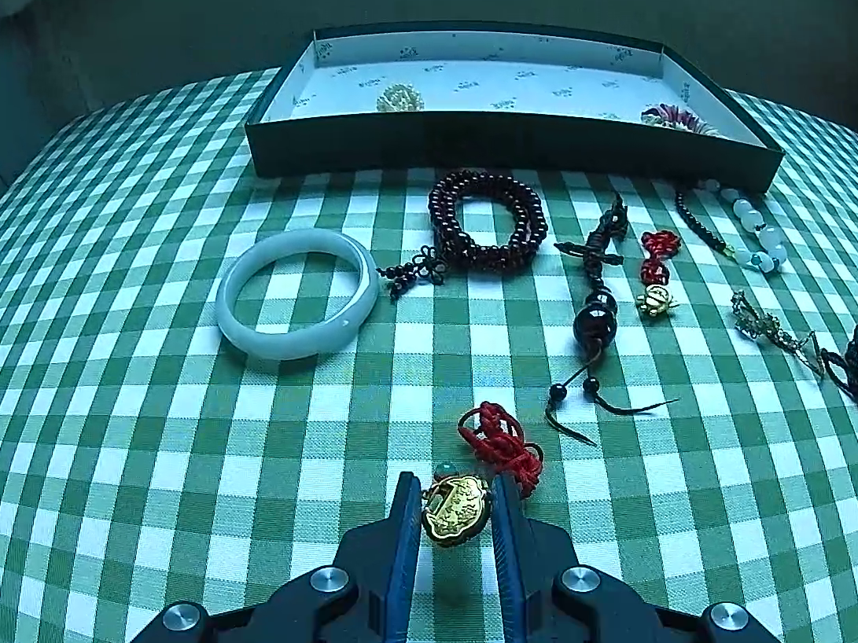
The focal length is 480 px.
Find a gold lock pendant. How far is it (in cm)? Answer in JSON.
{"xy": [455, 510], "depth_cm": 12.1}
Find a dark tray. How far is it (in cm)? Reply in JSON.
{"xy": [513, 141], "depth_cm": 23.8}
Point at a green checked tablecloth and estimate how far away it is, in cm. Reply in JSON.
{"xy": [143, 412], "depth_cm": 15.8}
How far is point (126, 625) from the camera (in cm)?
11.2
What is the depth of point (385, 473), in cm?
15.0
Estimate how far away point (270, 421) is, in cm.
15.9
